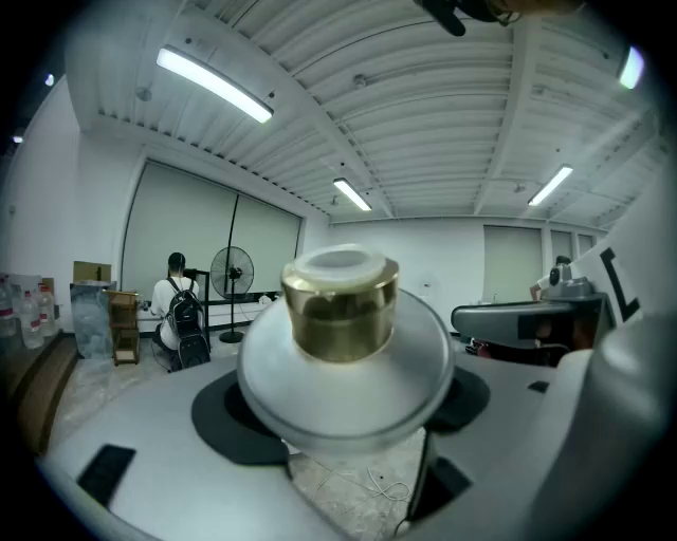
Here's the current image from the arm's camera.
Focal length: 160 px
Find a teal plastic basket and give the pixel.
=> This image doesn't seem to have a teal plastic basket in it.
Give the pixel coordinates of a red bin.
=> No red bin in view, so I can't say.
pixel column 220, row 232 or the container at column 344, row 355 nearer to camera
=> the container at column 344, row 355
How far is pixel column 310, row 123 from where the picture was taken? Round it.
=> 140cm
